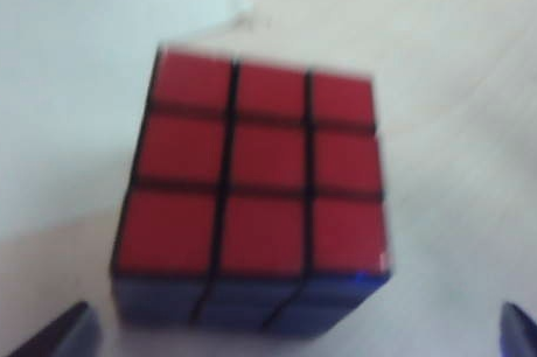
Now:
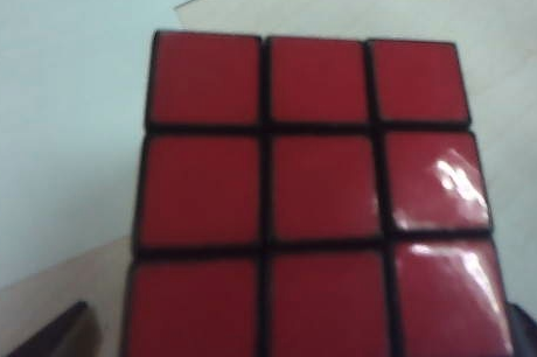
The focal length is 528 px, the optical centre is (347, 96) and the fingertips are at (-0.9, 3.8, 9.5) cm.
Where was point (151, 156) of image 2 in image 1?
[151, 122]
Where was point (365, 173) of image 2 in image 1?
[298, 154]
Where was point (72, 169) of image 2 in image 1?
[67, 157]
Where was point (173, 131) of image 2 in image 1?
[166, 111]
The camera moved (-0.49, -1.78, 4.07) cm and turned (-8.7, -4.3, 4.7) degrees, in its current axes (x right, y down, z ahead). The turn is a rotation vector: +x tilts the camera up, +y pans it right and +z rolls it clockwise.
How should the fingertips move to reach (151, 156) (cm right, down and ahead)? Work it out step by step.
In image 1: (151, 122)
Lens distortion: small
Without the rotation = (151, 122) rotated by (8.7, 4.3, -4.7) degrees = (194, 56)
Shift in y = 56 - 156 = -100 px
Pixels from centre = 56 - 96 = -40 px
Depth = (focal length · move down - pixels from centre · move ahead) / shift = (528 · (-1.78) - (-40) · 4.07) / (-100) = (-939.84 - (-162.8)) / (-100) = -777.04 / (-100) = 7.8 cm
Right of the camera = (x - centre x) · depth / focal length = (151 - 347) · 7.8 / 528 = -2.9 cm
Down from the camera = (y - centre y) · depth / focal length = (156 - 96) · 7.8 / 528 = 0.9 cm
Offset = (right, down, depth) - fingertips = (-2.9, 0.9, 7.8) - (-0.9, 3.8, 9.5) = (-2.0, -2.9, -1.7) cm
Between the fingers? no
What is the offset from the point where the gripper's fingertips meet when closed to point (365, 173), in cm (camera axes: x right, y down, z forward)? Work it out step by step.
In image 1: (298, 154)
Lens distortion: small
Without the rotation = (298, 154) rotated by (8.7, 4.3, -4.7) degrees = (340, 76)
Shift in y = 76 - 173 = -97 px
Pixels from centre = 76 - 96 = -20 px
Depth = (focal length · move down - pixels from centre · move ahead) / shift = (528 · (-1.78) - (-20) · 4.07) / (-97) = (-939.84 - (-81.4)) / (-97) = -858.44 / (-97) = 8.8 cm
Right of the camera = (x - centre x) · depth / focal length = (365 - 347) · 8.8 / 528 = 0.3 cm
Down from the camera = (y - centre y) · depth / focal length = (173 - 96) · 8.8 / 528 = 1.3 cm
Offset = (right, down, depth) - fingertips = (0.3, 1.3, 8.8) - (-0.9, 3.8, 9.5) = (1.2, -2.5, -0.7) cm
Between the fingers? no
